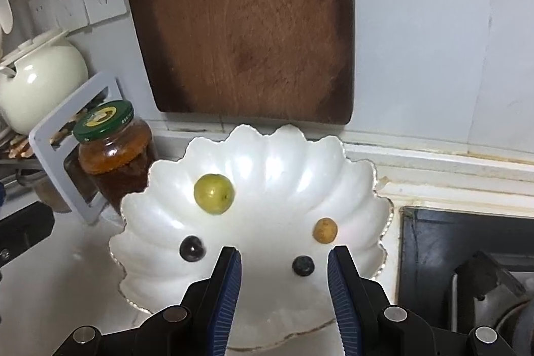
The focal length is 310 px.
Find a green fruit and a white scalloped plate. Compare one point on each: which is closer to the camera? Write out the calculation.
Green fruit: pixel (213, 189), depth: about 35.2 cm
White scalloped plate: pixel (289, 182), depth: about 39.5 cm
Depths: 35.2 < 39.5
Closer to the camera: green fruit
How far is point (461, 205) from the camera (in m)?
0.349
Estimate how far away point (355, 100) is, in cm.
35.8
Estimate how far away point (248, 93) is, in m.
0.354
